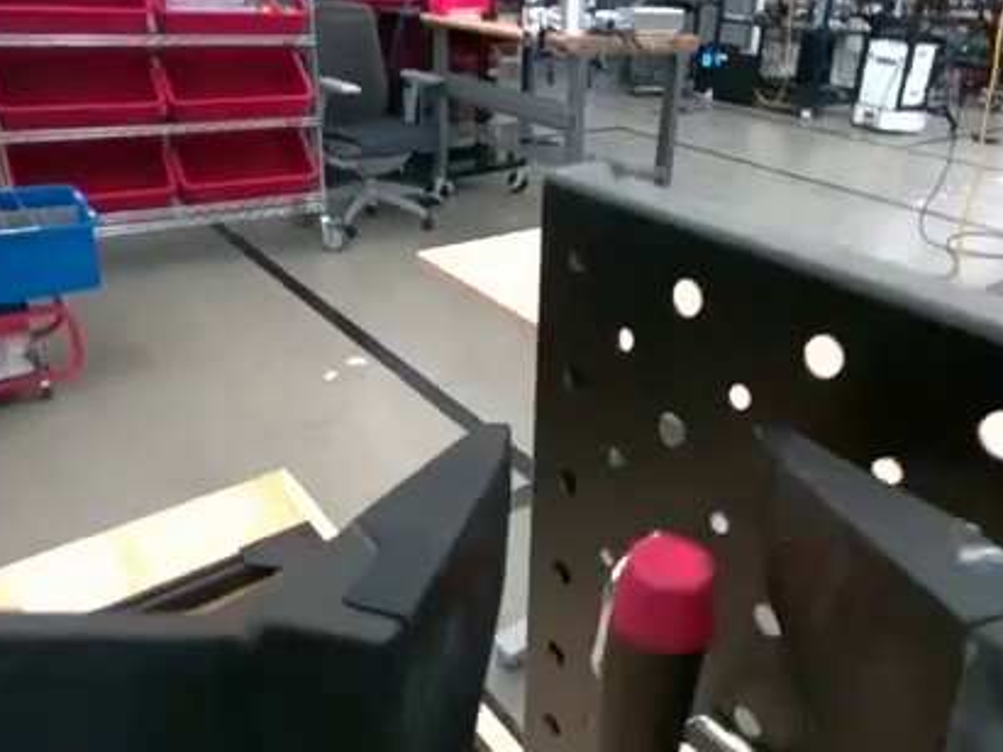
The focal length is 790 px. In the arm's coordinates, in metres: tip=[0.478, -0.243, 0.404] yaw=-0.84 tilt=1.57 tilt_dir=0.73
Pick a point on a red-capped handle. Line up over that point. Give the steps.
Red-capped handle: pixel (660, 604)
Where the gripper would land: (633, 538)
Error right in the picture ≈ 0.003 m
Error up in the picture ≈ -0.010 m
Picture right, in the arm's axes = (cos(yaw), sin(yaw)) = (cos(-0.84), sin(-0.84)) = (0.667, -0.745)
Picture up, in the arm's axes = (-sin(yaw), cos(yaw)) = (0.745, 0.667)
Move = error right · picture right + error up · picture up = 0.003 · (0.667, -0.745) + (-0.010) · (0.745, 0.667) = (-0.005, -0.009) m
New position = tip + move = (0.478, -0.243) + (-0.005, -0.009) = (0.473, -0.252) m
Distance to move = √((-0.005)² + (-0.009)²) = 0.010 m
Lined up before moving (within 0.02 m)? 0.010 < 0.02, so yes
